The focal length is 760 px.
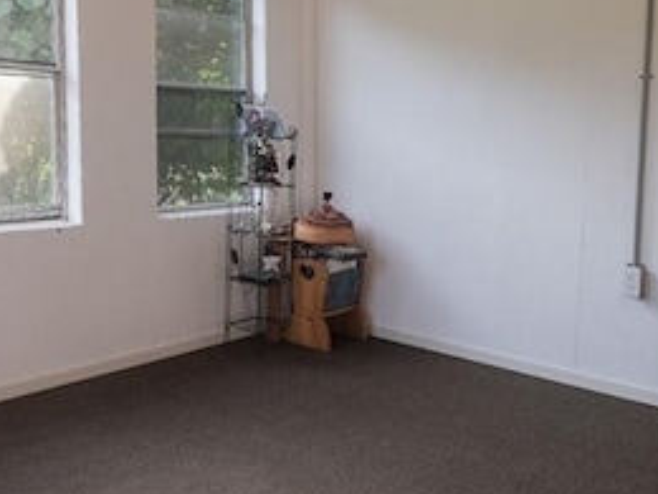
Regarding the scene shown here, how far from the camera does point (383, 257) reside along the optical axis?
4687mm

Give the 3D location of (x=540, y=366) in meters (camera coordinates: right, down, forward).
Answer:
(1.10, 0.62, 4.12)

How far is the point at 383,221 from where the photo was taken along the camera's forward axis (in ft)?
15.3

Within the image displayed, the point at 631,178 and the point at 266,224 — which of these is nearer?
the point at 631,178

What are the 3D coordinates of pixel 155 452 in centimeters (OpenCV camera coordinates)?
(-69, 81, 304)

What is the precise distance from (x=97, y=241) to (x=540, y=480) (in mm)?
2322

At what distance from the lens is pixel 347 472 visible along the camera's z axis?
2.93 meters

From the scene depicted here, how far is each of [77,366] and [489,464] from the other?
6.72 ft

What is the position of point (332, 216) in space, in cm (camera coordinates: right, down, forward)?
(1, -19, 450)

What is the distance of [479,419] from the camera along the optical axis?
11.5 ft

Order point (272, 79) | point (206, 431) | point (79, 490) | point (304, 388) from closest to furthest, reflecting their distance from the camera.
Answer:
point (79, 490)
point (206, 431)
point (304, 388)
point (272, 79)

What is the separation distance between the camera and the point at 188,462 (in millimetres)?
2966

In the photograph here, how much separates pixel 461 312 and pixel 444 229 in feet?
1.58

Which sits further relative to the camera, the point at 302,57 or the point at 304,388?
the point at 302,57

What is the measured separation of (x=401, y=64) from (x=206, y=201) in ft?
4.63

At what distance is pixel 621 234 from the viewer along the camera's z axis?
377 cm

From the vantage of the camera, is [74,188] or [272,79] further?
[272,79]

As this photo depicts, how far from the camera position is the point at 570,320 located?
13.1ft

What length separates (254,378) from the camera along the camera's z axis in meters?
3.96

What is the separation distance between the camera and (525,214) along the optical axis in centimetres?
406

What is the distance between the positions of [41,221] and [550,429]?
2.55 meters

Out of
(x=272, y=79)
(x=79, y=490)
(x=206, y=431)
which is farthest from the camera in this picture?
(x=272, y=79)

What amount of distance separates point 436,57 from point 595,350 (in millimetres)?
1786
